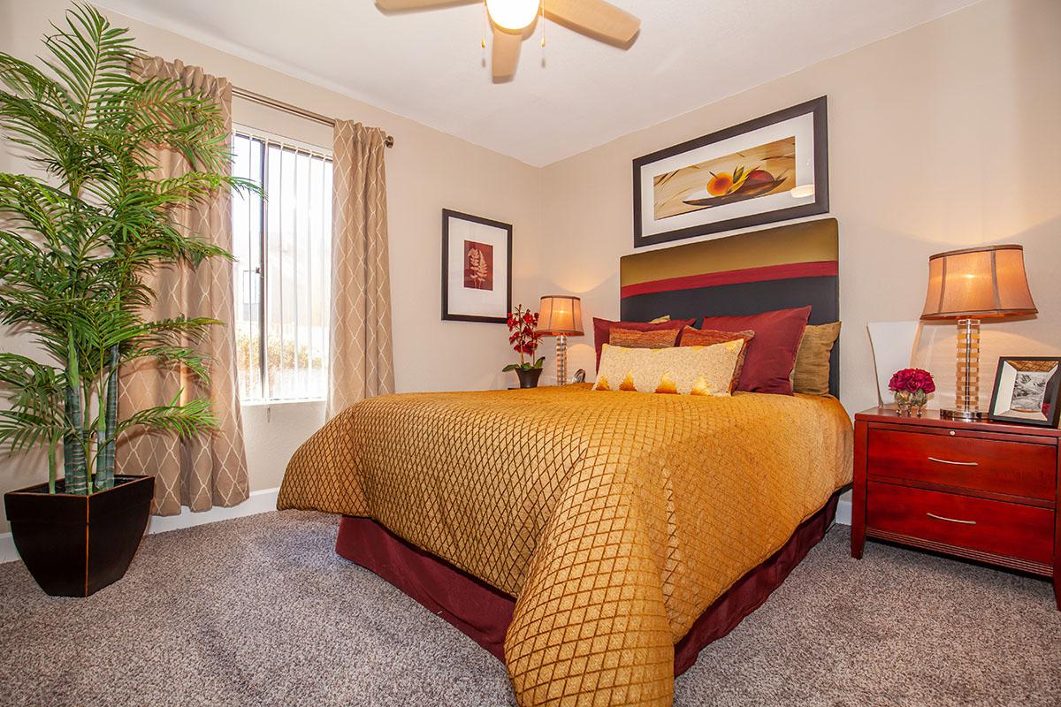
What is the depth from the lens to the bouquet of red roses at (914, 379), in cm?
210.7
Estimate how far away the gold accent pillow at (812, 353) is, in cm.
252.3
